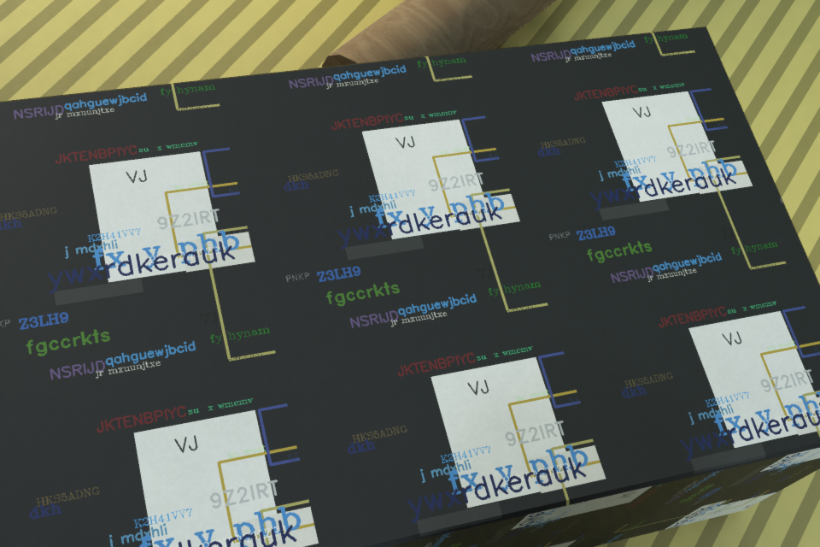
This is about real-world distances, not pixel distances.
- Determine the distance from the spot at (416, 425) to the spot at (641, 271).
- About 5.7 centimetres
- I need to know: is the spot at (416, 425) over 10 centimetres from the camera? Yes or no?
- Yes
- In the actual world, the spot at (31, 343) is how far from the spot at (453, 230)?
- About 8.0 centimetres
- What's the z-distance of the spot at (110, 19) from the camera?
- About 29.9 centimetres
